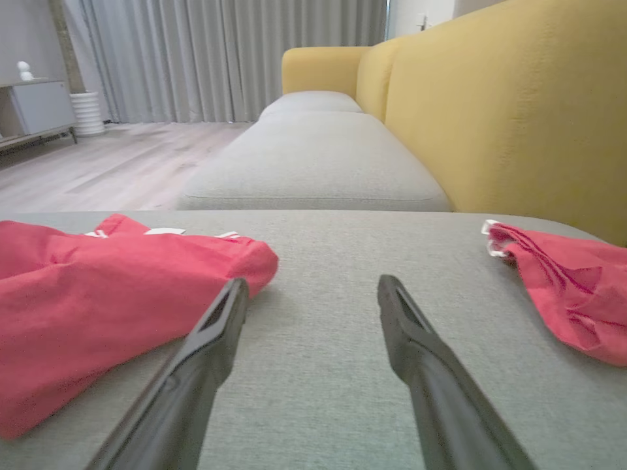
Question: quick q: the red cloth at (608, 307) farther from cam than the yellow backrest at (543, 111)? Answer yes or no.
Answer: no

